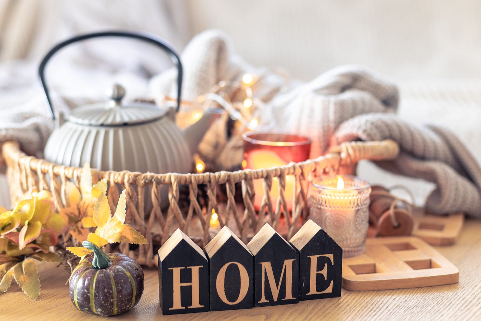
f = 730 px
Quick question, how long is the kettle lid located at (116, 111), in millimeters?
92 millimeters end to end.
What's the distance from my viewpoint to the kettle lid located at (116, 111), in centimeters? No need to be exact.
About 71 centimeters from the camera.
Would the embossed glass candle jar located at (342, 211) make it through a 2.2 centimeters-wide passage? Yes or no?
No
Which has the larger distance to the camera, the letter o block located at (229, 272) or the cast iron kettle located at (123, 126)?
The cast iron kettle, it's more distant.
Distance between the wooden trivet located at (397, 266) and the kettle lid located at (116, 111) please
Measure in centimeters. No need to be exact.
Best guess: 31 centimeters.
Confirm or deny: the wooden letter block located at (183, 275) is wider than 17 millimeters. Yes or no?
Yes
